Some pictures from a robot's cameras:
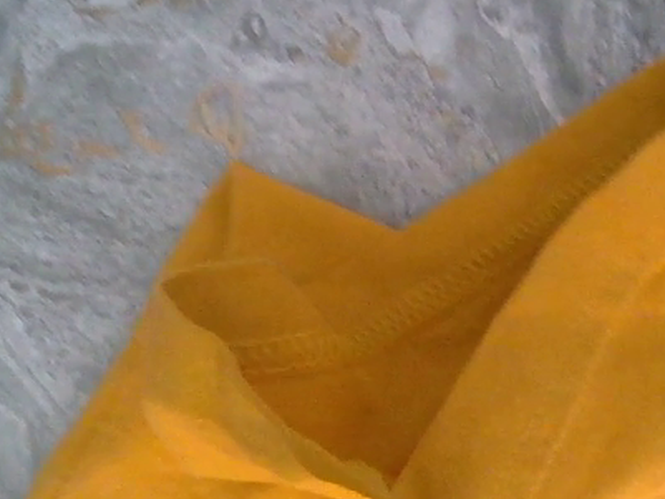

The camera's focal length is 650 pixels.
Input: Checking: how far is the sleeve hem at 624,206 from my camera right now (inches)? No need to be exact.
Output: 6 in
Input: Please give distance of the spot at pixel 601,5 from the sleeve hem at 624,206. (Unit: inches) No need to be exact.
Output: 2 in
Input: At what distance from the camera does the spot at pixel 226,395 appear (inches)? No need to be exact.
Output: 5 in
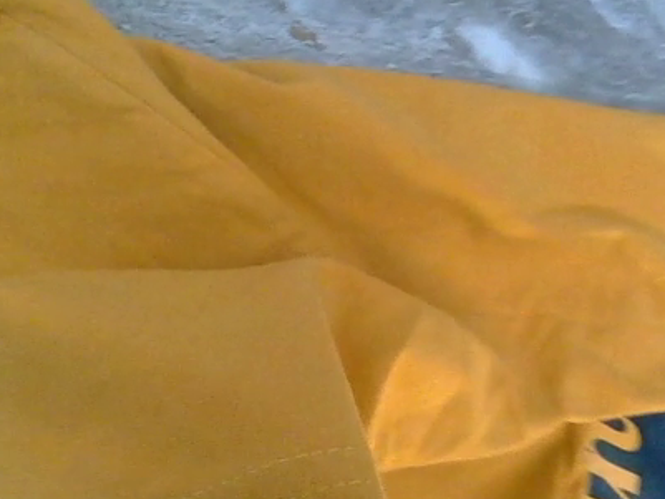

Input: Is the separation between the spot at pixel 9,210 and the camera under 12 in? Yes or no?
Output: yes
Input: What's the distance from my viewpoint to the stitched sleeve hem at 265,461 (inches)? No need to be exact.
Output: 5 in
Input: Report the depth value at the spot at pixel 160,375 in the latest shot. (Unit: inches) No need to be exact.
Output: 5 in
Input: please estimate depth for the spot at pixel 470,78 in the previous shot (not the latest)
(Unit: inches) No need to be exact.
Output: 6 in
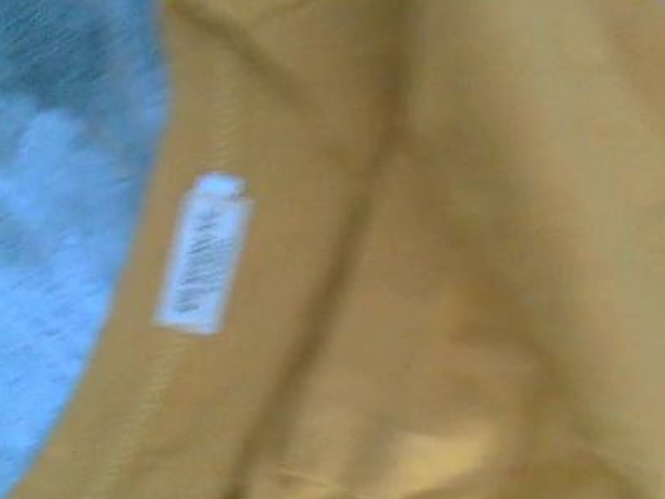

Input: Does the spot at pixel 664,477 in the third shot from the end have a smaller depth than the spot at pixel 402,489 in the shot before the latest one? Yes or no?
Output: yes
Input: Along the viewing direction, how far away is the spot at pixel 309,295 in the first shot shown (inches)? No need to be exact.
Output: 6 in
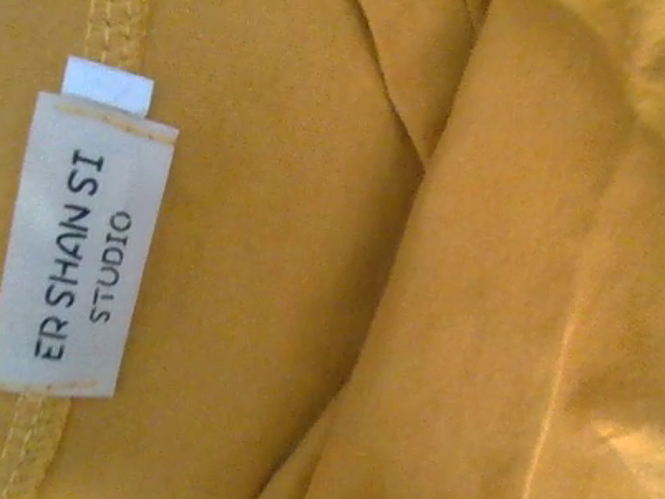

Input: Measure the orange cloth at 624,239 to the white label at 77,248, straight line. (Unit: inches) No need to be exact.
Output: 3 in
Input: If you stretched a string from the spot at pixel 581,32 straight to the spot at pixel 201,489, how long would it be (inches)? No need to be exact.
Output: 4 in
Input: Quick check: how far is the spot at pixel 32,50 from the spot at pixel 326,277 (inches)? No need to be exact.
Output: 2 in
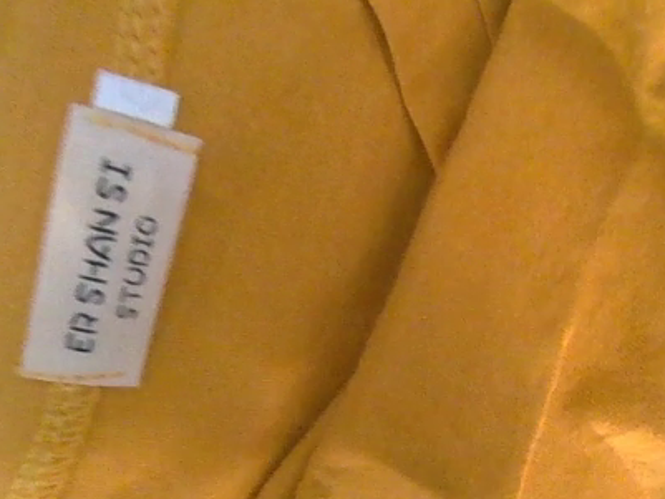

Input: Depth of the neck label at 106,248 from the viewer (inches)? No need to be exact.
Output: 4 in
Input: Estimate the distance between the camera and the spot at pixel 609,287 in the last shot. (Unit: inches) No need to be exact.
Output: 4 in
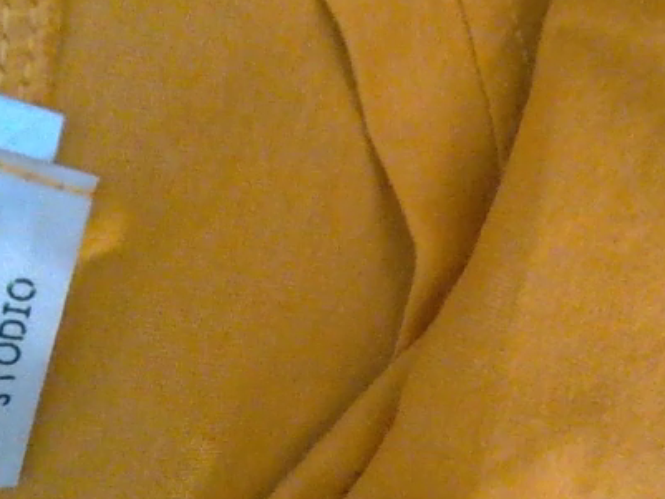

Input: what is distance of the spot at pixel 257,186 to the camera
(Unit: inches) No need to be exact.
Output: 3 in
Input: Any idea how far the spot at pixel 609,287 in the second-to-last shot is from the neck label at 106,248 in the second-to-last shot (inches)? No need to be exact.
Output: 3 in
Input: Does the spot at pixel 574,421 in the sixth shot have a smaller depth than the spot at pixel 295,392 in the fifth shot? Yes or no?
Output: yes
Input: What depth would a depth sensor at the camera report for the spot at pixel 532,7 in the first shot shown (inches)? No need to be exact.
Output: 6 in
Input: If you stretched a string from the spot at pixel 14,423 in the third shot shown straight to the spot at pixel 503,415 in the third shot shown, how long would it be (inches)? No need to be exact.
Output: 6 in
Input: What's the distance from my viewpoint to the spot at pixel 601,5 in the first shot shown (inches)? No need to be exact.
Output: 6 in
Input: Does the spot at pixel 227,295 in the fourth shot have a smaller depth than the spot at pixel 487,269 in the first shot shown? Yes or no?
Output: yes
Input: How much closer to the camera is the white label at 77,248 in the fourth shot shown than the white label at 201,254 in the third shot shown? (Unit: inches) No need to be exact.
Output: 4 in
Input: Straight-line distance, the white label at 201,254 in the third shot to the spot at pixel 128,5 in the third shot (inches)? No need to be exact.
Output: 3 in
